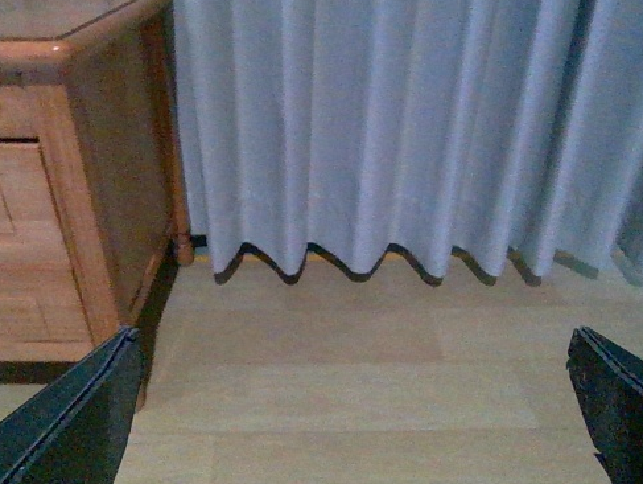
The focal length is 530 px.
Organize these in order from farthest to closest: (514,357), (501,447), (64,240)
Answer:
(514,357) → (501,447) → (64,240)

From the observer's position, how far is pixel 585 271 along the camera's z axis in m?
1.02

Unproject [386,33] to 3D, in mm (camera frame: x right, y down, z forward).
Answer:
(90, -291, 729)

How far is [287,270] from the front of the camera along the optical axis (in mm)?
949

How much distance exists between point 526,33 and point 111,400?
0.81 meters

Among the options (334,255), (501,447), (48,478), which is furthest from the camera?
(334,255)

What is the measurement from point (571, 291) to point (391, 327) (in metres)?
0.35

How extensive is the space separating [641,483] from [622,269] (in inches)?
42.59

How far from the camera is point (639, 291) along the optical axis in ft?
3.20

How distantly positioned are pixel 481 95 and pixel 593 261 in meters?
0.36

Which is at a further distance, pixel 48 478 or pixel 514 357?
pixel 514 357

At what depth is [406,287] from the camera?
98.4cm

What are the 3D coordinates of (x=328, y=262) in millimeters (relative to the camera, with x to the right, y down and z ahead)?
(13, 40, 1048)

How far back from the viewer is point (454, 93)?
751 millimetres

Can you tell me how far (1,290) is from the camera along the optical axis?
22.78 inches

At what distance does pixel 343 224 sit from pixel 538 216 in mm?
323

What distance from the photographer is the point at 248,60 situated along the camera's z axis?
77.2 centimetres

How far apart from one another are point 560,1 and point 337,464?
0.68 metres

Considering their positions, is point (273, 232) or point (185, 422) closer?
point (185, 422)

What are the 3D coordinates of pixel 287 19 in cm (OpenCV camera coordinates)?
(-4.7, -30.6, 71.3)

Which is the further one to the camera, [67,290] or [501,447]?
[501,447]

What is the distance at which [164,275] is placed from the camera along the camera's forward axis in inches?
39.65

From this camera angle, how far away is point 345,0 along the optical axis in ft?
2.41
